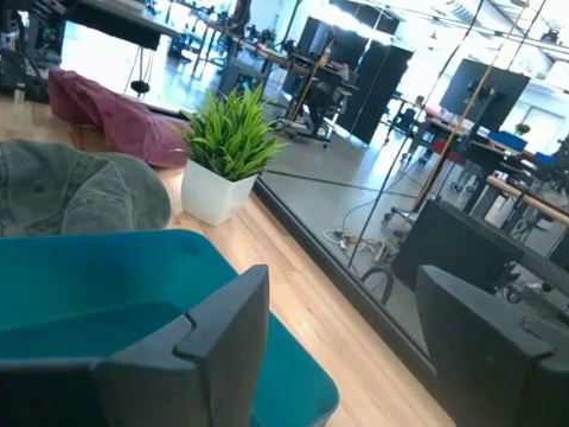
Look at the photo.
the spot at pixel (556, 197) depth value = 2.305 metres
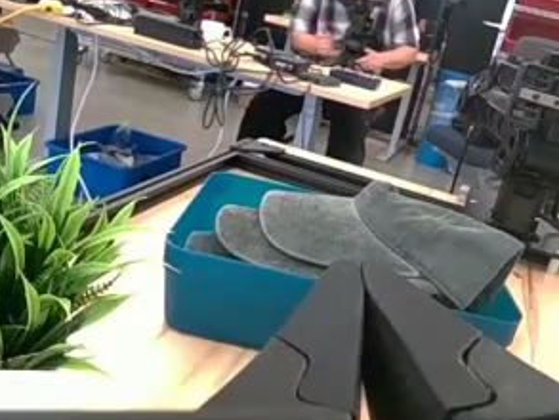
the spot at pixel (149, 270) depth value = 0.544 metres
